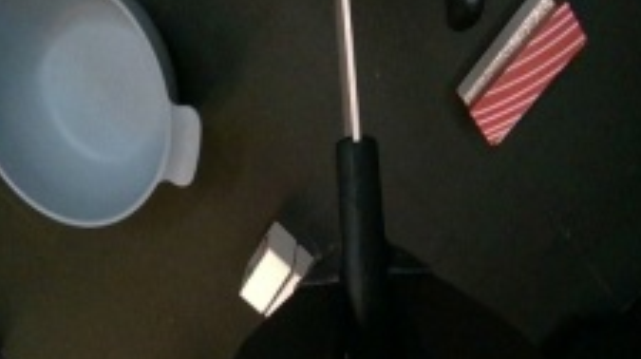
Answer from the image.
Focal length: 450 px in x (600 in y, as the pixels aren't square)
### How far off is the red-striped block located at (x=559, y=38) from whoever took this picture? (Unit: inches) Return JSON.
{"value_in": 11.1}

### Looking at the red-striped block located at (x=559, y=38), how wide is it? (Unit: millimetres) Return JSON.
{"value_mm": 24}

